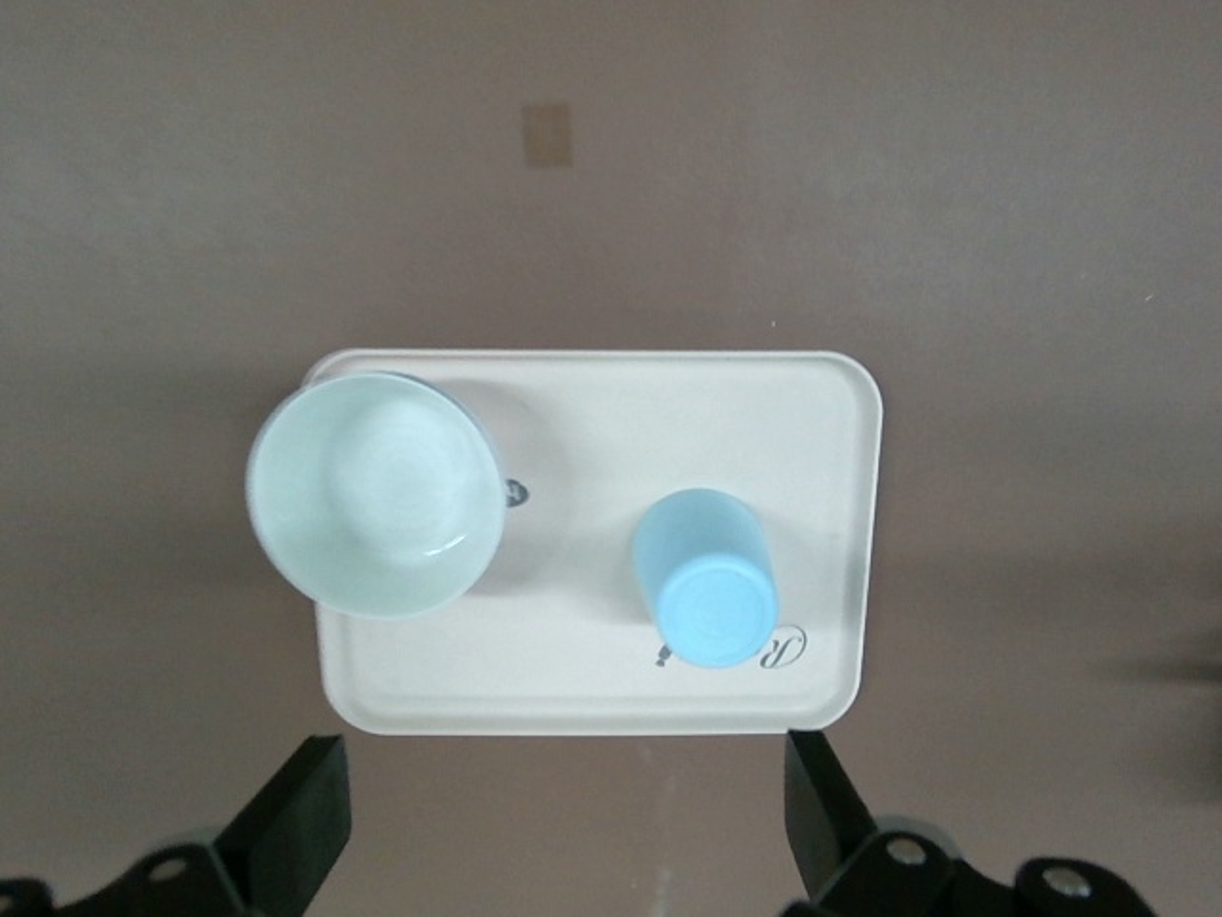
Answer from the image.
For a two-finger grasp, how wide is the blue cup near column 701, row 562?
The physical width of the blue cup near column 701, row 562 comes out to 0.061 m.
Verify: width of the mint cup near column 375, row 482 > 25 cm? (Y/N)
N
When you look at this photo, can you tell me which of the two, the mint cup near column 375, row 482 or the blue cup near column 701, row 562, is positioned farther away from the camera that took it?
When the mint cup near column 375, row 482 and the blue cup near column 701, row 562 are compared by camera distance, the farther is the mint cup.
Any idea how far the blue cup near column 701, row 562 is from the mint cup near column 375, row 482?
As the crow flies, the blue cup near column 701, row 562 to the mint cup near column 375, row 482 is 0.176 m.
